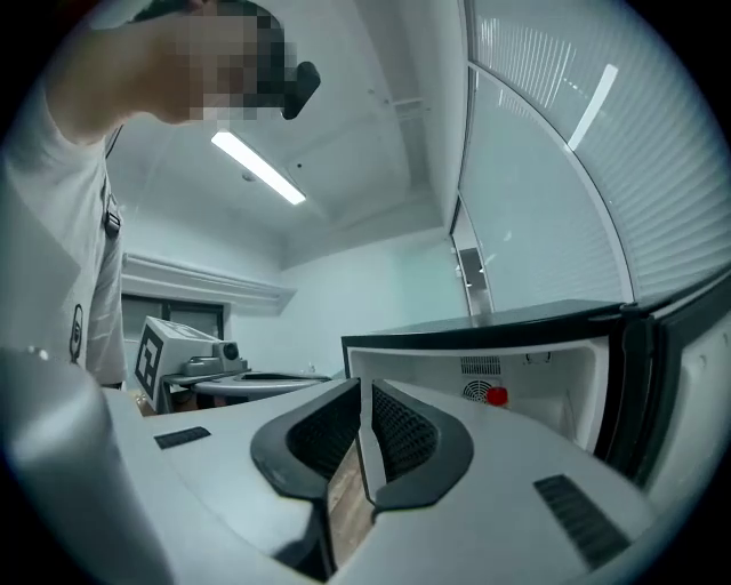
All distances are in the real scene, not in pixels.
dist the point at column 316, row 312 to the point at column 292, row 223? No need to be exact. 1.8 m
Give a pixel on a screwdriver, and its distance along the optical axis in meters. I can't find the screwdriver in this picture.
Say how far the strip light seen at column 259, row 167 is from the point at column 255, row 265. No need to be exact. 1.8 m
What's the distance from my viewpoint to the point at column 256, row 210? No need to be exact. 2.5 m
